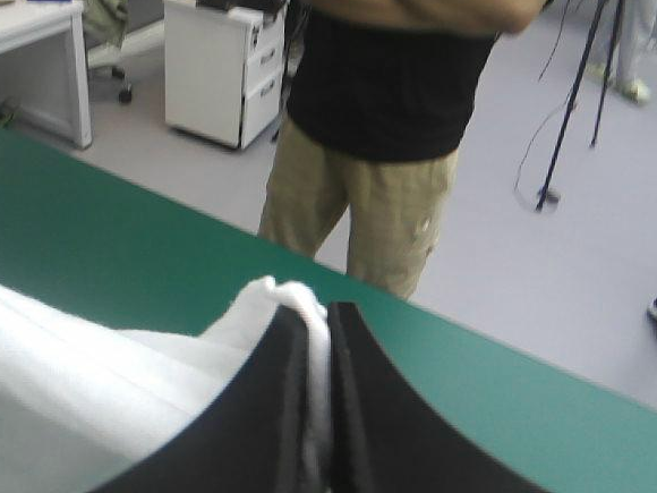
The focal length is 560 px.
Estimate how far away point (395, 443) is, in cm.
7.0
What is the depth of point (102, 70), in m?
3.122
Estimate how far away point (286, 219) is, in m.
1.165
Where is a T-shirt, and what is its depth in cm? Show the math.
Pixel: (382, 95)
Edges: (296, 79), (474, 104)
Span in the image = sqrt((474 - 296)^2 + (104 - 79)^2) = 180 px
Actual span: about 31.8 cm
Distance from the camera = focal length * actual span / span in the image = 560 * 31.8 / 180 = 98.9 cm
